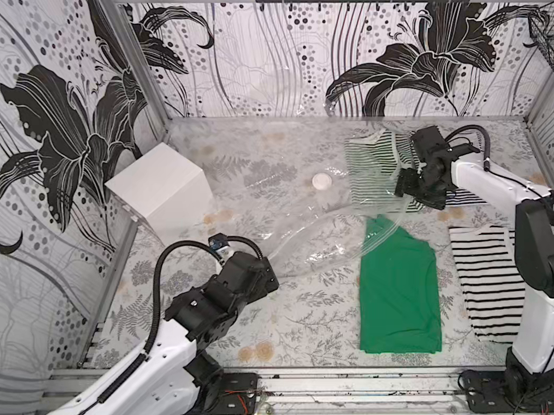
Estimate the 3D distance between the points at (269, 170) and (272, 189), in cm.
6.5
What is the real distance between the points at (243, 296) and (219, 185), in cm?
48.3
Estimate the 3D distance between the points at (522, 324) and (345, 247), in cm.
42.8
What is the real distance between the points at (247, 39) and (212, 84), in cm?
20.0
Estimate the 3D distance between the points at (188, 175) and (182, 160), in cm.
4.6
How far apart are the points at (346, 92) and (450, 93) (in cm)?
32.8
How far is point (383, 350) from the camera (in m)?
0.784
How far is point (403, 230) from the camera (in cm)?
96.2
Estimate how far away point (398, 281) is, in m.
0.892
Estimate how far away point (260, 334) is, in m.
0.829
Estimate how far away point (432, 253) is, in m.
0.909
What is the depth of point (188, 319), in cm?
56.4
